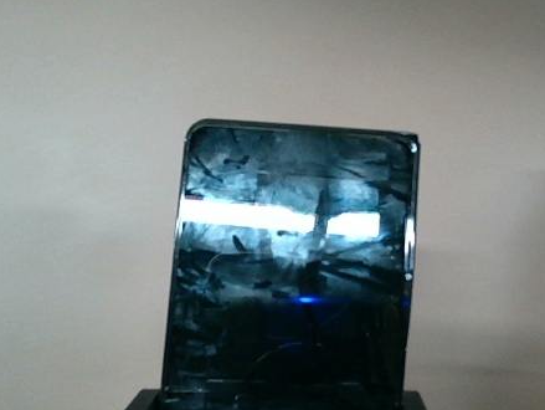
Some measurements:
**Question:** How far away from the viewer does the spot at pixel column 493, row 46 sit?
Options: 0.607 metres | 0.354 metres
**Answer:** 0.354 metres

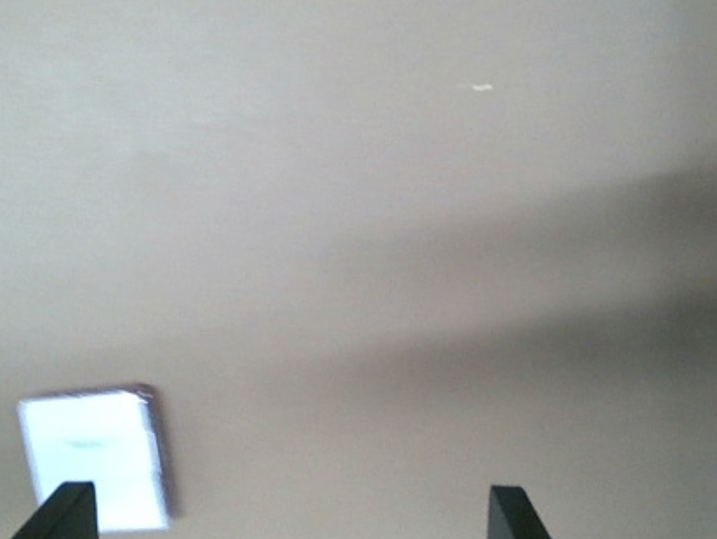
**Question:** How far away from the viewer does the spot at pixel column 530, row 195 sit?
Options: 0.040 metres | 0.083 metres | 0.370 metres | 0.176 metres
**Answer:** 0.370 metres

